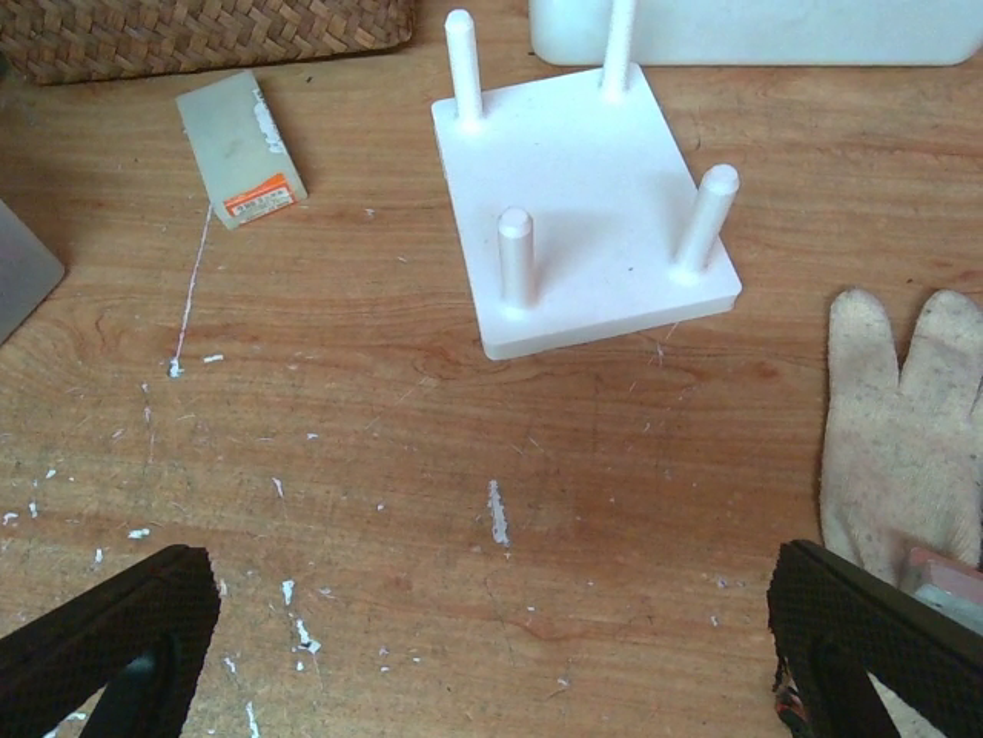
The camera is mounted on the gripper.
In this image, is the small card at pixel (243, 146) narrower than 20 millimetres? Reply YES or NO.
NO.
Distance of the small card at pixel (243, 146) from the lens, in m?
0.325
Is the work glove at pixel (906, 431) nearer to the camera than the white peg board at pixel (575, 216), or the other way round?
work glove
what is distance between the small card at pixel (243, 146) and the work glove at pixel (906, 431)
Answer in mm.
350
